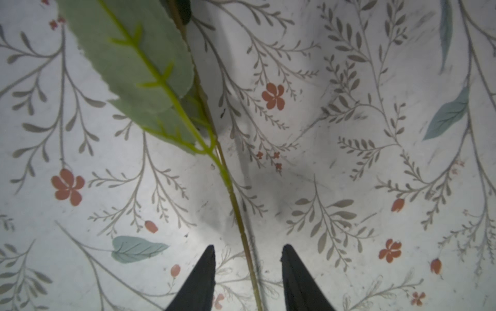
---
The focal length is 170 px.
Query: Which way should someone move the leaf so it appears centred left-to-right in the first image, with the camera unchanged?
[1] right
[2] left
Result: [1] right
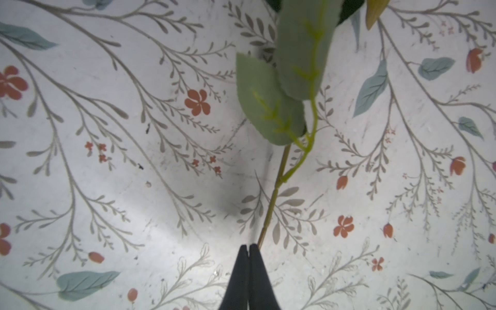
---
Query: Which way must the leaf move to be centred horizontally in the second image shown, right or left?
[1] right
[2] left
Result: [1] right
